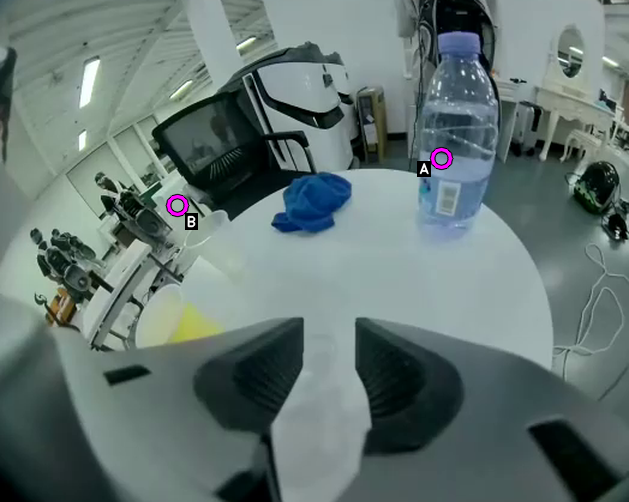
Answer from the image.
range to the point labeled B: 289 centimeters
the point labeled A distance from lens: 11 centimeters
